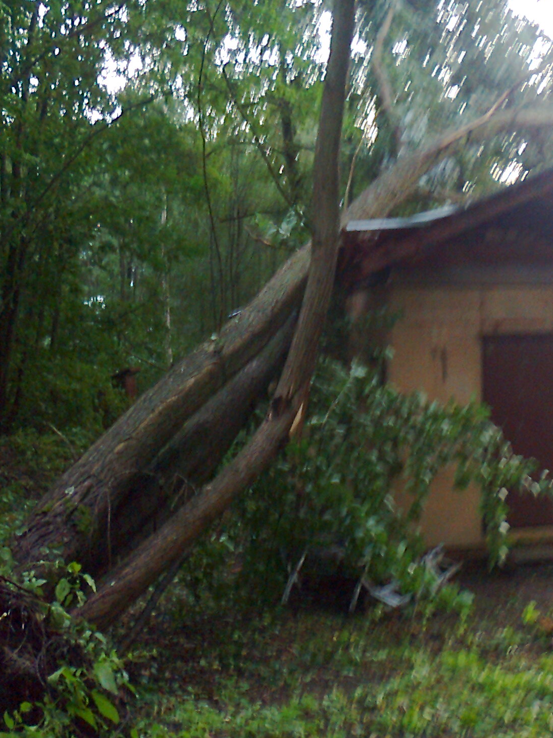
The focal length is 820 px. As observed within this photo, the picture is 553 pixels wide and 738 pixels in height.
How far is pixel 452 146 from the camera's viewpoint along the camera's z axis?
12.5m

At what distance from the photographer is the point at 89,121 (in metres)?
11.3

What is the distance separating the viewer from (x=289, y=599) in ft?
23.2

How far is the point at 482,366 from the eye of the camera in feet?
25.5

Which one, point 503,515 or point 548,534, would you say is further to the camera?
point 548,534

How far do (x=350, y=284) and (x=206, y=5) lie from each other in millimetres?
3472

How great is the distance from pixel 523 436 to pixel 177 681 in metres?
4.14

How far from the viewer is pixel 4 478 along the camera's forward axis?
11.1m

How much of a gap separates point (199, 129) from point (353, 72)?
203 inches

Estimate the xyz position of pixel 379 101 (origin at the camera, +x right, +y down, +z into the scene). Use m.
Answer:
(1.72, -4.46, 13.54)

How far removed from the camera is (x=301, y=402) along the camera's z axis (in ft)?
19.8

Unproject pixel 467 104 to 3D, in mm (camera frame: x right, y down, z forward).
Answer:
(3486, -4820, 14742)

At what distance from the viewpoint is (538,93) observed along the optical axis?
1450 centimetres

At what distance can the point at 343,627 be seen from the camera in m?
6.36

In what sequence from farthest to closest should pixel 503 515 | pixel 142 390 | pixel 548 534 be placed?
pixel 142 390, pixel 548 534, pixel 503 515

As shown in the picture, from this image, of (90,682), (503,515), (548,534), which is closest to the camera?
(90,682)

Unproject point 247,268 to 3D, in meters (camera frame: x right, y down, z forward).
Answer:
(-0.58, -2.00, 16.36)

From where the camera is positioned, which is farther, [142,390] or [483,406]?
[142,390]

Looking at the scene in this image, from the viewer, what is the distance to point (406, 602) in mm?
6387

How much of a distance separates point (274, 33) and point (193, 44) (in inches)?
41.1

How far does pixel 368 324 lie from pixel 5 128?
201 inches

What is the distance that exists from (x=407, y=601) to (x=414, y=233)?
3099 millimetres

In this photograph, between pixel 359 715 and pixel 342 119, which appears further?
pixel 342 119
